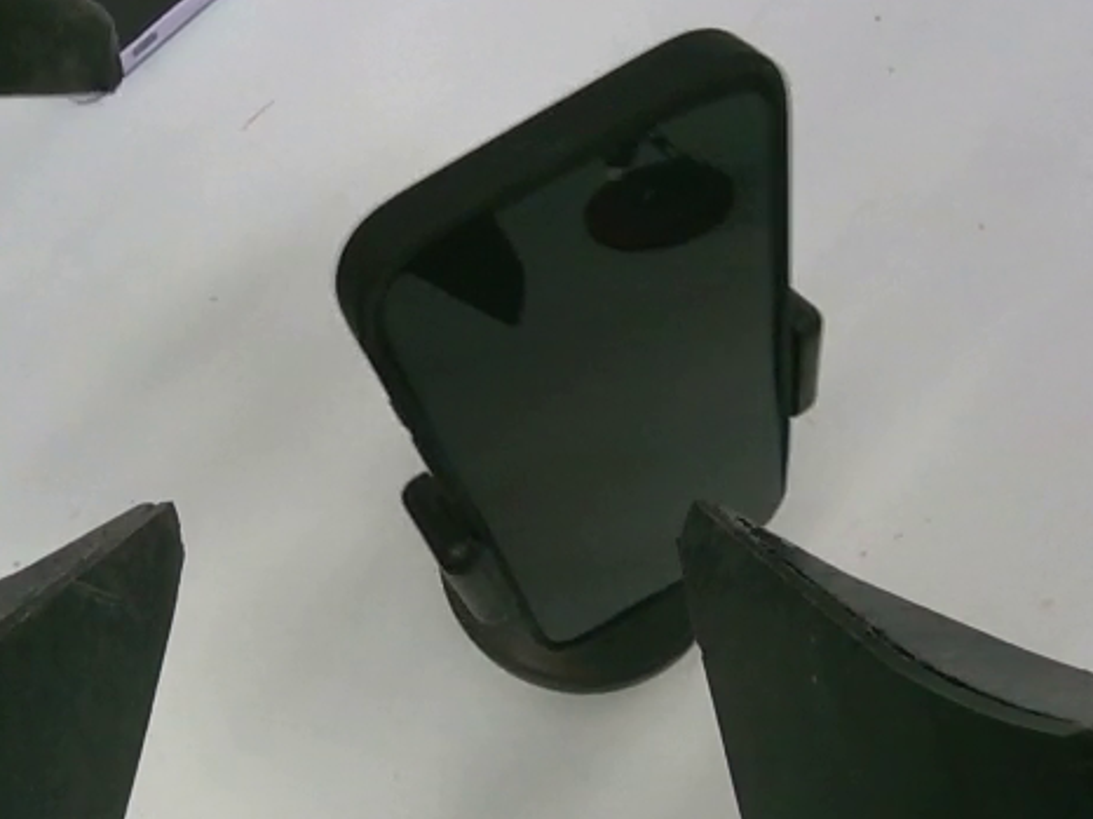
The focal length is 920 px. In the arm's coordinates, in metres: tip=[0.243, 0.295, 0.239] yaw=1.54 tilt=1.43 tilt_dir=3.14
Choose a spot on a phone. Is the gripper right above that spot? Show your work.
Phone: pixel (601, 381)
Where the gripper would land: (536, 774)
Error right in the picture ≈ 0.031 m
Error up in the picture ≈ 0.044 m
Picture right, in the arm's axes = (cos(yaw), sin(yaw)) = (cos(1.54), sin(1.54)) = (0.031, 1.000)
Picture up, in the arm's axes = (-sin(yaw), cos(yaw)) = (-1.000, 0.031)
Move = error right · picture right + error up · picture up = 0.031 · (0.031, 1.000) + 0.044 · (-1.000, 0.031) = (-0.043, 0.032) m
New position = tip + move = (0.243, 0.295) + (-0.043, 0.032) = (0.200, 0.327) m
Length of the move = √((-0.043)² + 0.032²) = 0.054 m
Lined up (within 0.02 m)? 0.054 ≥ 0.02, so no
